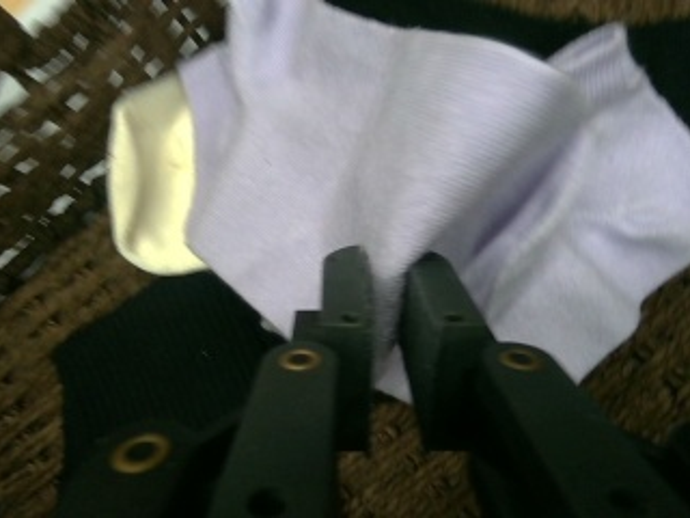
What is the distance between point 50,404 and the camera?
0.575 ft

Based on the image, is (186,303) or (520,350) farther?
(186,303)

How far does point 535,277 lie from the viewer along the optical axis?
0.380 feet

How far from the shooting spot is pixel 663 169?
0.420 ft

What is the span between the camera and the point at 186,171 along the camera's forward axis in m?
0.165

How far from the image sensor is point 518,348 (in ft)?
0.244

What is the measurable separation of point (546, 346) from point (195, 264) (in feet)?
0.365

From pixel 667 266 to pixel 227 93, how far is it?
145mm

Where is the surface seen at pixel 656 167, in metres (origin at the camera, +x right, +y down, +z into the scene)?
(0.084, -0.025, 0.128)

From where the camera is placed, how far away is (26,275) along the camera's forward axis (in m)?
0.189

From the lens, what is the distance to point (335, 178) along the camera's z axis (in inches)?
4.89

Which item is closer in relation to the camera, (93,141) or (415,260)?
(415,260)

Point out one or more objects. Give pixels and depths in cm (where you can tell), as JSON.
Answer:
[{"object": "black cloth", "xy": [156, 346], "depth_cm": 15.8}, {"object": "lavender sock", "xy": [436, 139]}]

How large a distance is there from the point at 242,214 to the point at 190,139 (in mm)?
52

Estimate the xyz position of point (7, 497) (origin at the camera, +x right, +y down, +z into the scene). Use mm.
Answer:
(-126, 89, 169)

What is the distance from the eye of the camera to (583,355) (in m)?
0.130

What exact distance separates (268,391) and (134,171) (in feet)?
0.404

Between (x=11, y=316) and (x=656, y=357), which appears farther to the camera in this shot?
(x=11, y=316)
